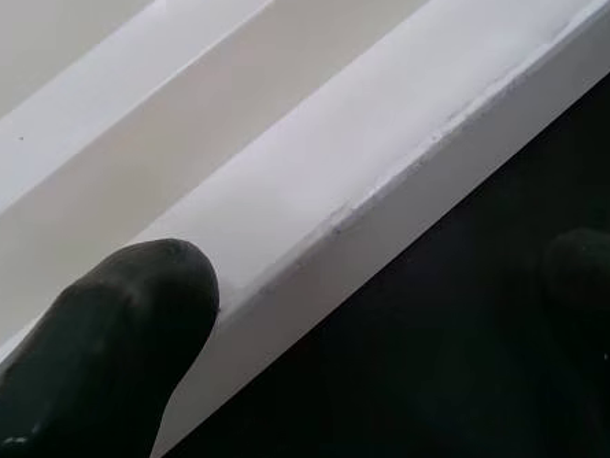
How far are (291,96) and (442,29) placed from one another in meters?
0.042

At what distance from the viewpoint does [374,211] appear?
4.03 inches

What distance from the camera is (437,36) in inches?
5.41

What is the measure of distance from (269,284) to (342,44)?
67 mm

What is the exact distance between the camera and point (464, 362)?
107mm

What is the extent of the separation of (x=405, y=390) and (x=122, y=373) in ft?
0.195

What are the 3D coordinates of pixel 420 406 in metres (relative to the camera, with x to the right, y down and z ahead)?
(0.022, 0.033, 0.105)

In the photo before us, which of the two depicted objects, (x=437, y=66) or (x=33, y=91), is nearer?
(x=437, y=66)

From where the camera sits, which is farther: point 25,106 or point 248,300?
point 25,106

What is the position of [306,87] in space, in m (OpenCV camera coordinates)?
(0.000, -0.035, 0.136)

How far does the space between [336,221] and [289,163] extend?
0.040 m

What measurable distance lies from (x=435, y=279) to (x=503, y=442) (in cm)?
3.5

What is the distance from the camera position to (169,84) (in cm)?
13.3

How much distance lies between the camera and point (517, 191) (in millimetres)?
123

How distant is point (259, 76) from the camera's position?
0.134m

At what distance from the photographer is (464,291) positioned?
114 mm

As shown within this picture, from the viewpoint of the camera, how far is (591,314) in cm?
8.3

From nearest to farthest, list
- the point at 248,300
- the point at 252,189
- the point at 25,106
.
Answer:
the point at 248,300 → the point at 252,189 → the point at 25,106

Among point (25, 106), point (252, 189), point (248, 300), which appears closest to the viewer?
point (248, 300)

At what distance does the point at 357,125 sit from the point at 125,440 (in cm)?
8.7

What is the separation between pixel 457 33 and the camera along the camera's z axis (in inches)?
5.34

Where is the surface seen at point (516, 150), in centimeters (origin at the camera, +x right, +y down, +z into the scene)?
(4.8, -1.8, 12.4)

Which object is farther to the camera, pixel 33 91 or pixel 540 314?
pixel 33 91
